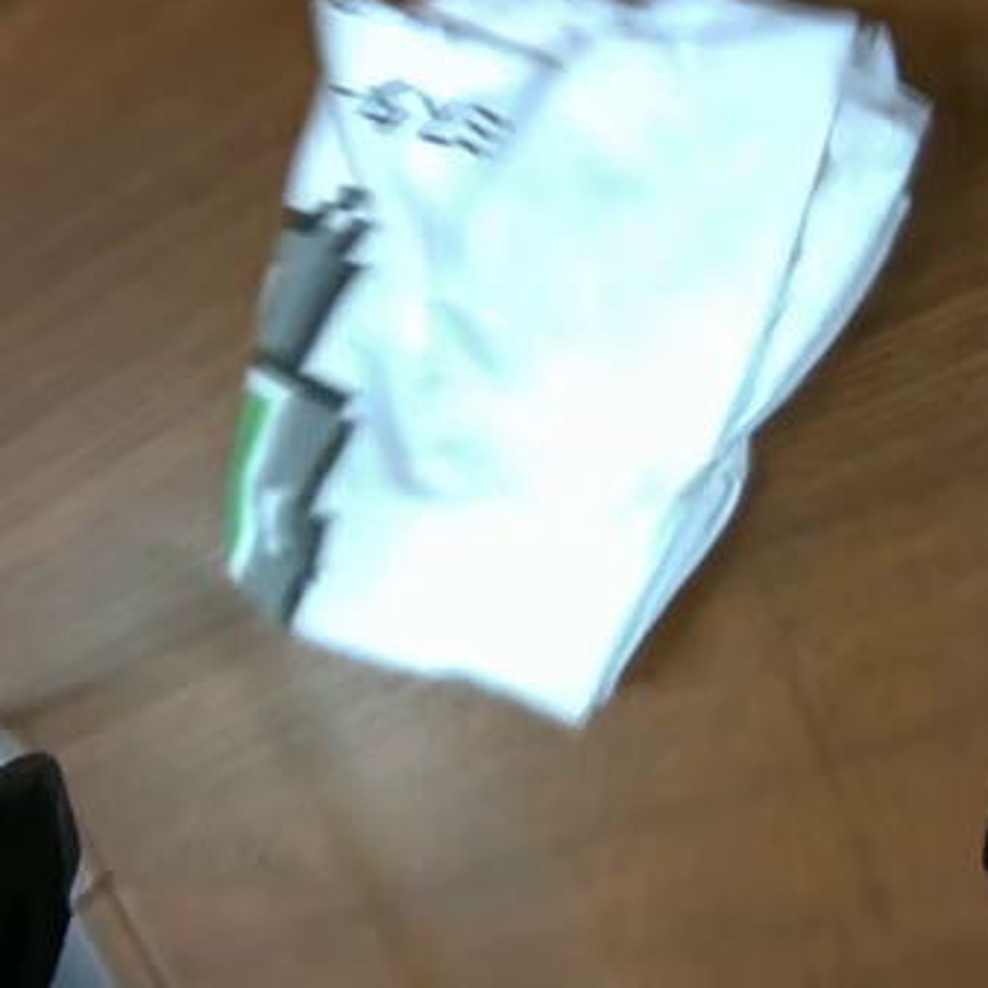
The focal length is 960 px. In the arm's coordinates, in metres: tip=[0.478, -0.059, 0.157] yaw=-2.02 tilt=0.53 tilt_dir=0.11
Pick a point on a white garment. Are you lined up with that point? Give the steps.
White garment: at (599, 180)
Going straight down, the gripper lands at: (741, 597)
Offset right in the picture ≈ -0.030 m
Offset up in the picture ≈ 0.103 m
Picture right, in the arm's axes = (cos(yaw), sin(yaw)) = (cos(-2.02), sin(-2.02)) = (-0.434, -0.901)
Picture up, in the arm's axes = (-sin(yaw), cos(yaw)) = (0.901, -0.434)
Move = offset right · picture right + offset up · picture up = -0.030 · (-0.434, -0.901) + 0.103 · (0.901, -0.434) = (0.106, -0.018) m
Target = tip + move = (0.478, -0.059) + (0.106, -0.018) = (0.584, -0.077) m
Distance to move = √(0.106² + (-0.018)²) = 0.108 m
Lined up (within 0.02 m)? 0.108 ≥ 0.02, so no
